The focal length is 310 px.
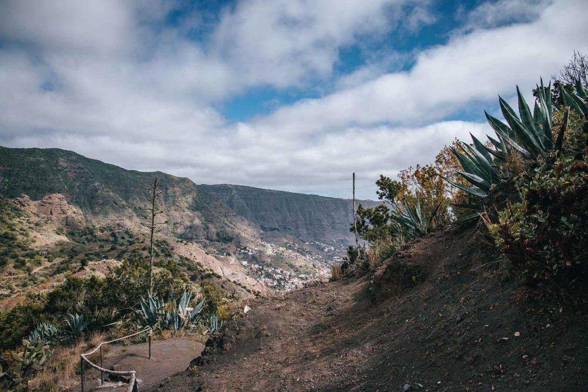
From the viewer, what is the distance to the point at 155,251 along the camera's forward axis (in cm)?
5019

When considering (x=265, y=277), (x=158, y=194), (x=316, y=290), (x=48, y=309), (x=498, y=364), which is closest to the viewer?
(x=498, y=364)

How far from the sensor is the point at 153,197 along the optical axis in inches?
510

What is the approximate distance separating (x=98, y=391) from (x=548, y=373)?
8646 mm

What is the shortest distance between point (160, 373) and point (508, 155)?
9515 mm

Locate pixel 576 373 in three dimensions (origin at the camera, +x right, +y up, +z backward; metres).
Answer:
(2.27, -1.43, -2.49)

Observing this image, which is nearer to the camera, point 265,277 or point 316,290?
point 316,290

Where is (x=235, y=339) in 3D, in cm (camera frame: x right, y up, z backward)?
(-140, -344, -747)

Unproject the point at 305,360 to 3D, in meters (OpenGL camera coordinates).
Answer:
(0.21, -3.12, -5.90)

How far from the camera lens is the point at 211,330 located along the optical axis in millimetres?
12977

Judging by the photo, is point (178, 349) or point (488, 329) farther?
point (178, 349)

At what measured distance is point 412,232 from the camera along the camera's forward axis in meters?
8.79

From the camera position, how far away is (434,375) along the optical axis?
3.52m

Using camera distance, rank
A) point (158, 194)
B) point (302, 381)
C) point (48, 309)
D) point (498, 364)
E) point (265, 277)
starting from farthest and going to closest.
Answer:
point (265, 277) → point (48, 309) → point (158, 194) → point (302, 381) → point (498, 364)

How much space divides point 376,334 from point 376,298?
1.48 metres

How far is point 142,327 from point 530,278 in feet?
41.6

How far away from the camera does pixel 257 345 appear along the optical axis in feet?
23.5

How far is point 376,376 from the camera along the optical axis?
4160 millimetres

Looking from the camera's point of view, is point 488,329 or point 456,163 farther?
point 456,163

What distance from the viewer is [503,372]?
295cm

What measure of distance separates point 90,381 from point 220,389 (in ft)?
15.6

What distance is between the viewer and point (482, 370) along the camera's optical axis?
3.13 metres

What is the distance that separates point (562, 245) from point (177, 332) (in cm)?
1220
